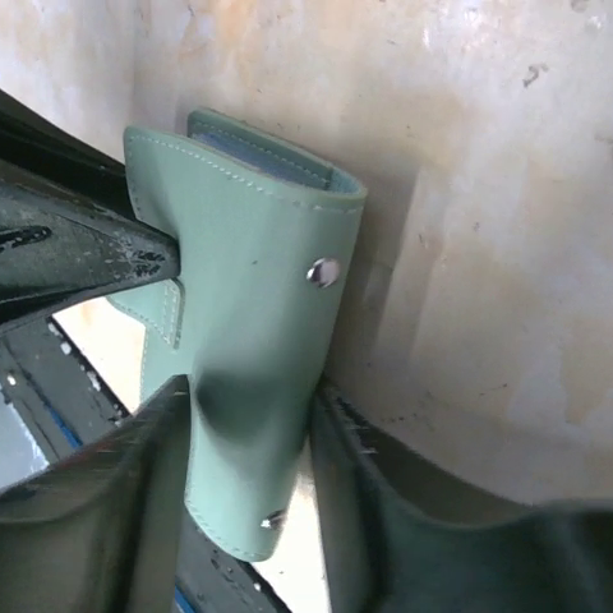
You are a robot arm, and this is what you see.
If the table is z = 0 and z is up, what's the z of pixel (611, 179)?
0.0 cm
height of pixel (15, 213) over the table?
5.4 cm
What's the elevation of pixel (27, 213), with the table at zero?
5.2 cm
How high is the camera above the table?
9.8 cm
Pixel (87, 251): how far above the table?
4.0 cm
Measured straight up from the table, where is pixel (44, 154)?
3.7 cm
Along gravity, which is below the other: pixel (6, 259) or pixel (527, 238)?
pixel (527, 238)
